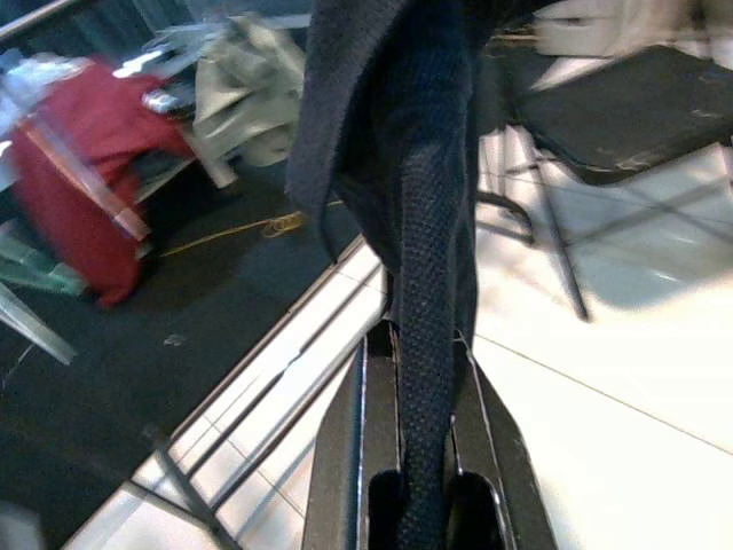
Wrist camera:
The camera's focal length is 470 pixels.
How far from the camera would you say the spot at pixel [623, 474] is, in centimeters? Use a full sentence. The z-distance from the camera to the spot at pixel [623, 474] is 78.6 centimeters.
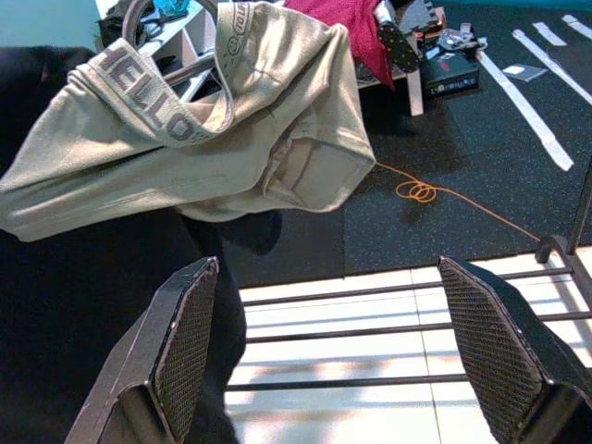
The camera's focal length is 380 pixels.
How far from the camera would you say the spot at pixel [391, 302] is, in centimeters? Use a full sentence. The z-distance from the camera to the spot at pixel [391, 302] is 94.0 centimeters.
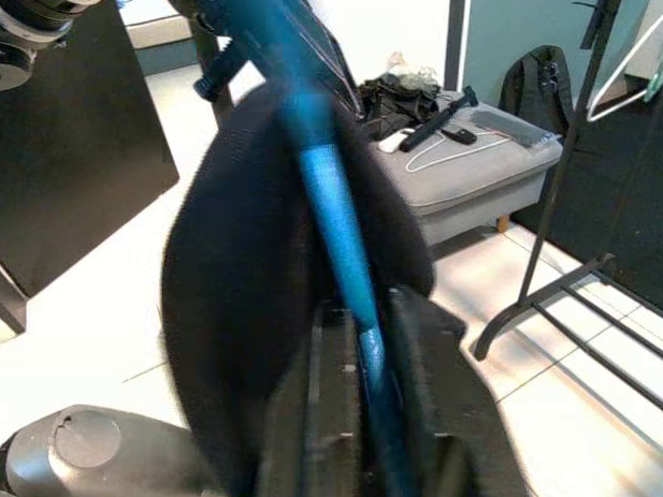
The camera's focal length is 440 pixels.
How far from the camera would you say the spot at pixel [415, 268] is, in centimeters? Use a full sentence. The z-distance from the camera to the spot at pixel [415, 268] is 11.2 centimeters.
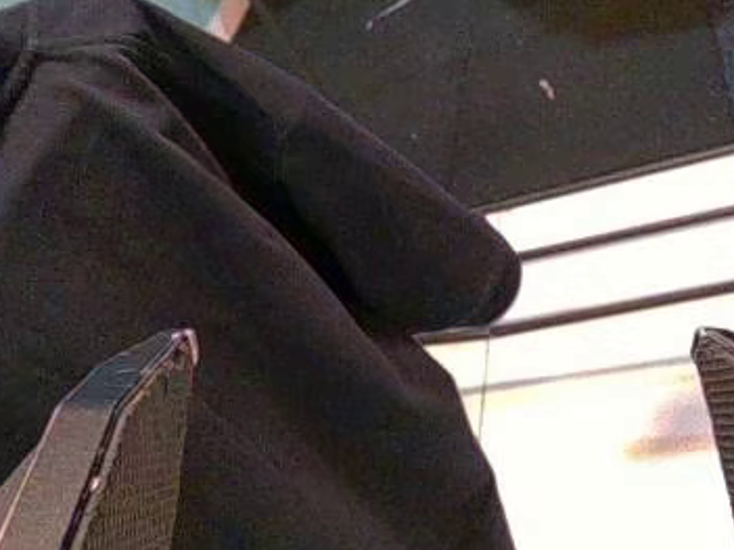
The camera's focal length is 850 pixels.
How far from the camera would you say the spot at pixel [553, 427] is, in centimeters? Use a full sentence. The z-distance from the camera to the spot at pixel [553, 427] is 99.2 centimeters.
